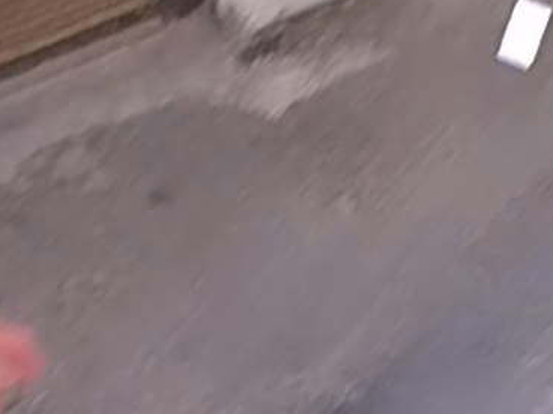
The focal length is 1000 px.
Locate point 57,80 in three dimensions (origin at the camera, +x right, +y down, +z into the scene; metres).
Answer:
(-0.361, -0.210, 1.670)

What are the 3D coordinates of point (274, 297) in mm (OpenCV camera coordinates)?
(-3, 142, 1569)

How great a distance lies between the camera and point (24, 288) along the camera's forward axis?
1.566 metres

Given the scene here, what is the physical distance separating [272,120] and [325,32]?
18.2 centimetres

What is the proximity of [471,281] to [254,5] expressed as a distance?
563 millimetres

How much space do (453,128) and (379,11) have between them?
24.6 centimetres

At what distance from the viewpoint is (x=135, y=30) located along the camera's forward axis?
5.489 ft

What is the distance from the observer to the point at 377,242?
1.584m

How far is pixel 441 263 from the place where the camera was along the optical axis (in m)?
1.582

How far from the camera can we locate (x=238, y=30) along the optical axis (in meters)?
1.667

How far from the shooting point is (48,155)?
1640 millimetres

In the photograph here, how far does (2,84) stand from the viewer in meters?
1.654

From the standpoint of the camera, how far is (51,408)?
1.511m

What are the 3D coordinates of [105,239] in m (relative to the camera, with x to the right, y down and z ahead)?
(-0.271, 0.052, 1.603)

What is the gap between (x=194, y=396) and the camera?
1.520 m

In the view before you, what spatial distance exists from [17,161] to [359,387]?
65.8 cm

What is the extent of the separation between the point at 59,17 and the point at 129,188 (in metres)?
0.289

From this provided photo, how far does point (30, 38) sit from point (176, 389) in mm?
593
